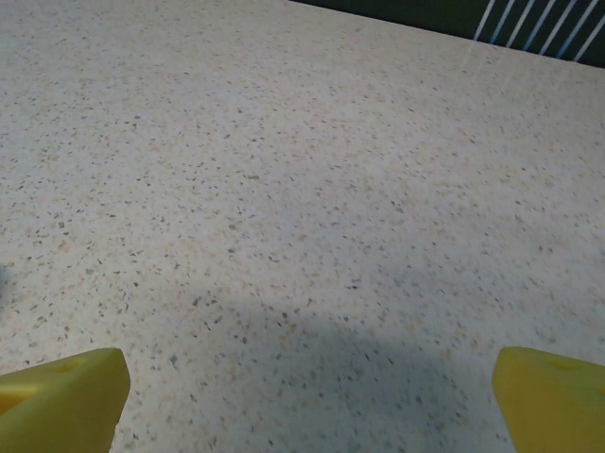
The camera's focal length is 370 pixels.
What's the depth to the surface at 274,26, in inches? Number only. 15.3
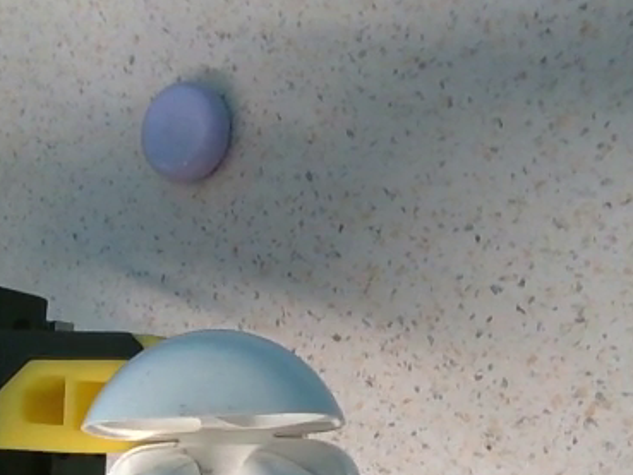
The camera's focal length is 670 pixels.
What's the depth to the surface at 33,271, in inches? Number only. 15.6
